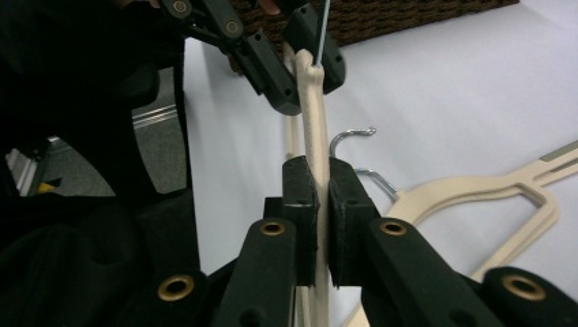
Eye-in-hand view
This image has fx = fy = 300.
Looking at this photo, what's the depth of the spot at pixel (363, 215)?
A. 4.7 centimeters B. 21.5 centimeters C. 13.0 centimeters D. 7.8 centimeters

D.

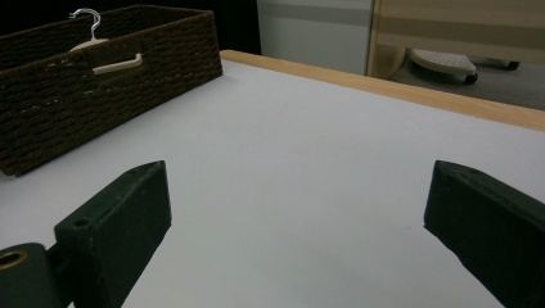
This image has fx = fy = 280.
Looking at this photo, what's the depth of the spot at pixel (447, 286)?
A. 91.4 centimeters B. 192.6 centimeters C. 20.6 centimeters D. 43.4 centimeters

C.

